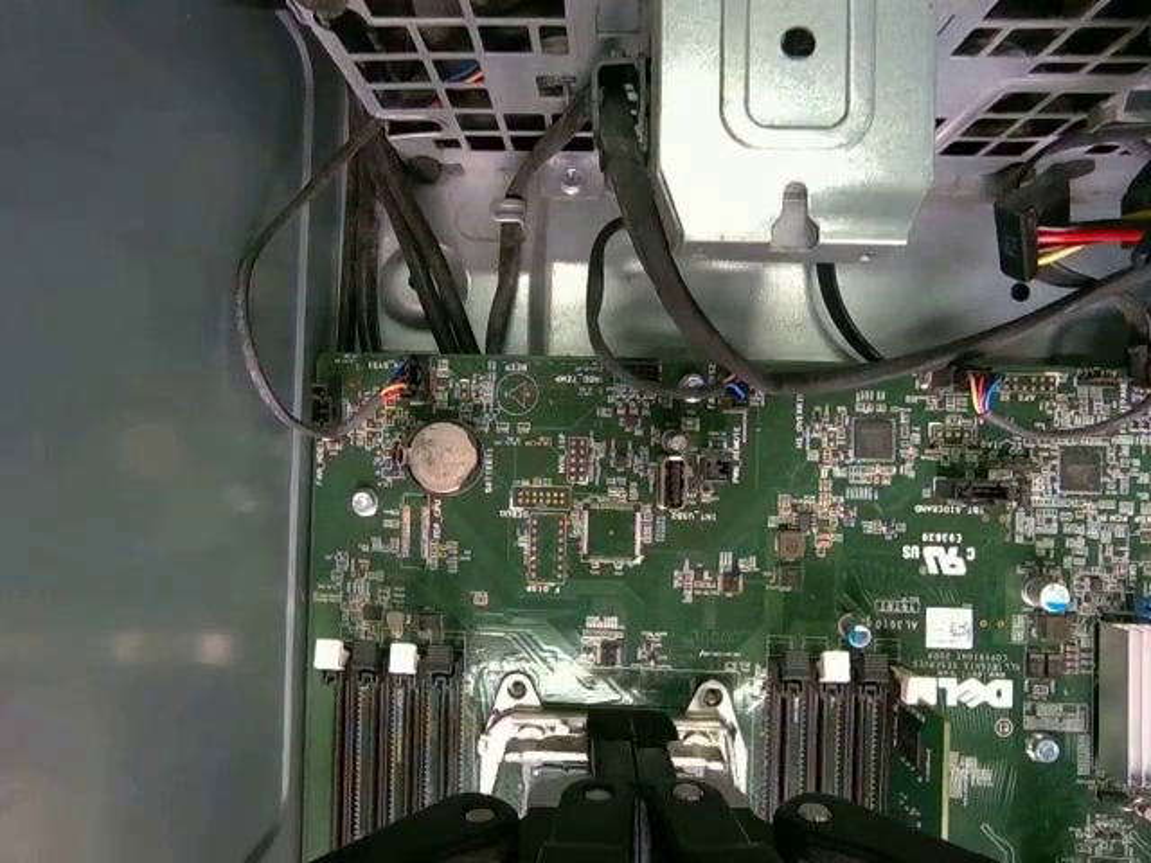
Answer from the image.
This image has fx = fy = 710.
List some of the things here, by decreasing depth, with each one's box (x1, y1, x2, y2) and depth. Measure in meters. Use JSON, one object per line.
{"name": "black cable", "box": [335, 160, 363, 352], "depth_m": 0.222}
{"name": "black cable", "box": [369, 160, 460, 354], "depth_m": 0.218}
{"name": "black cable", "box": [367, 135, 478, 354], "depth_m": 0.214}
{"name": "black cable", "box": [584, 219, 727, 399], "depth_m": 0.212}
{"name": "black cable", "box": [815, 262, 883, 361], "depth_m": 0.208}
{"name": "black RAM slot", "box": [333, 672, 379, 847], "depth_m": 0.204}
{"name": "black RAM slot", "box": [378, 674, 419, 825], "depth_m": 0.204}
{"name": "black RAM slot", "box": [417, 669, 462, 807], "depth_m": 0.204}
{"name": "green motherboard", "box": [304, 356, 1151, 863], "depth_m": 0.201}
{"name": "black RAM slot", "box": [764, 651, 816, 816], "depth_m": 0.199}
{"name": "black RAM slot", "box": [816, 683, 854, 796], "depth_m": 0.198}
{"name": "silver metal bracket", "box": [478, 674, 748, 807], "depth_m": 0.197}
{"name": "black RAM slot", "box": [851, 654, 894, 813], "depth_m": 0.196}
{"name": "black USB port", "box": [656, 455, 689, 511], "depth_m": 0.193}
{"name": "black cable", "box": [980, 396, 1151, 442], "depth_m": 0.191}
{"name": "black cable", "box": [486, 88, 592, 354], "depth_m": 0.180}
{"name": "black cable", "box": [599, 86, 1151, 396], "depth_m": 0.133}

